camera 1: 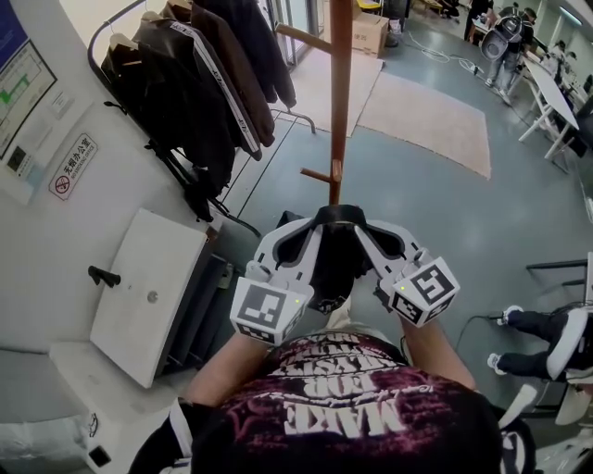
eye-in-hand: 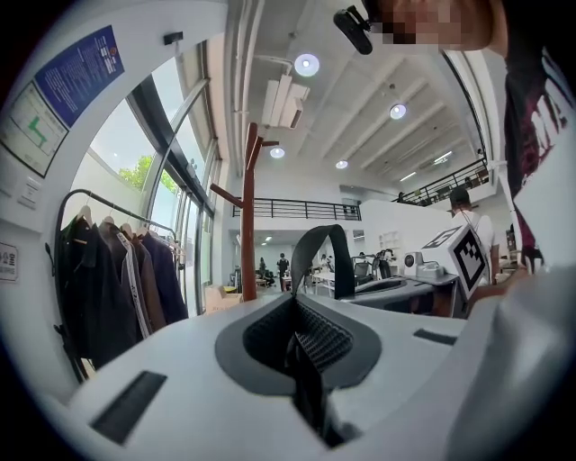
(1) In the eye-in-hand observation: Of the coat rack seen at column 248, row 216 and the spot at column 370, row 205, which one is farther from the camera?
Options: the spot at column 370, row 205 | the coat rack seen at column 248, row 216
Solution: the spot at column 370, row 205
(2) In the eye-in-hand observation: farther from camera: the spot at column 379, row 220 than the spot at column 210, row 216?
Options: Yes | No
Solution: Yes
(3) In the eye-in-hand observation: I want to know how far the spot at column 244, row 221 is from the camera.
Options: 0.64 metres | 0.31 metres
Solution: 0.31 metres
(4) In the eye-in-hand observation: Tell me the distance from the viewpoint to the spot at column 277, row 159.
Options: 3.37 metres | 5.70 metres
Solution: 5.70 metres
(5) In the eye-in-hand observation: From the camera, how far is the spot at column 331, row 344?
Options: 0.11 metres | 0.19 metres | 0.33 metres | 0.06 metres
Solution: 0.06 metres
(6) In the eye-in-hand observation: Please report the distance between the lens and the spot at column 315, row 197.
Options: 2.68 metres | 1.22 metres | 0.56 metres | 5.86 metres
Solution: 5.86 metres
